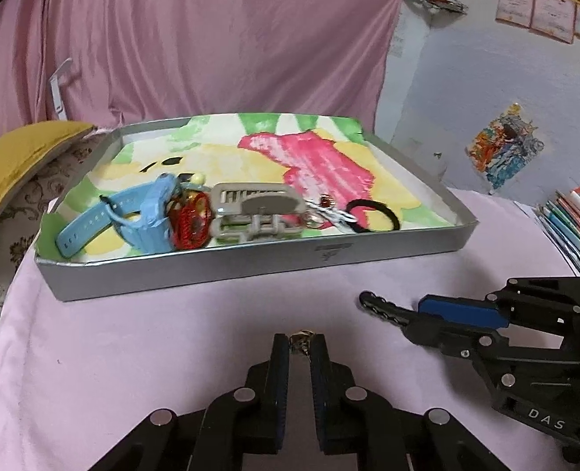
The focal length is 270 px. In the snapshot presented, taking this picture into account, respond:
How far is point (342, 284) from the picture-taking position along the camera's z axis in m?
0.172

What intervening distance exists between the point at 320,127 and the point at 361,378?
32.9cm

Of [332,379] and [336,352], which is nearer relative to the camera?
[332,379]

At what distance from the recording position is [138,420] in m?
0.087

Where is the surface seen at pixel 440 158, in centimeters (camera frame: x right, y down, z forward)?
(73.2, -40.6, 115.0)

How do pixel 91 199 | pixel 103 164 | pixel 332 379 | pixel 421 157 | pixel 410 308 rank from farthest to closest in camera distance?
pixel 421 157
pixel 103 164
pixel 91 199
pixel 410 308
pixel 332 379

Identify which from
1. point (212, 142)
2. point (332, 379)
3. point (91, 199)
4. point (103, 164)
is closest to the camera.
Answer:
point (332, 379)

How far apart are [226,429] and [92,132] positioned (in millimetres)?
922

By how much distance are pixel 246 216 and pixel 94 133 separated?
853 millimetres

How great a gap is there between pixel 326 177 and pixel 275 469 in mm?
263

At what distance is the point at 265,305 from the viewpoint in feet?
0.493

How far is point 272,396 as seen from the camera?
7.3 cm

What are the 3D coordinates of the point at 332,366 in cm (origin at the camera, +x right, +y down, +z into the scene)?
(1.6, 4.8, 9.0)

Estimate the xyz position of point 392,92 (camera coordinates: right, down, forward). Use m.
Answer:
(0.544, -0.807, 1.258)

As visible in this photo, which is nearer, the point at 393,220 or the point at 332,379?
the point at 332,379

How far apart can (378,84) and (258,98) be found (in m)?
0.618

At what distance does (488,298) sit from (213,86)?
1.234 meters

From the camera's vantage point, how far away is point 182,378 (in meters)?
0.108

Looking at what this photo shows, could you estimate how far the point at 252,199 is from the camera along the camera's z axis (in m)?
0.146

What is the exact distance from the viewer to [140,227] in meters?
0.136

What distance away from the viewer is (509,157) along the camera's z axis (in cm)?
77.3

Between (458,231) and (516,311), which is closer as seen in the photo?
(516,311)

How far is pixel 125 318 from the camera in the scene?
0.127 metres
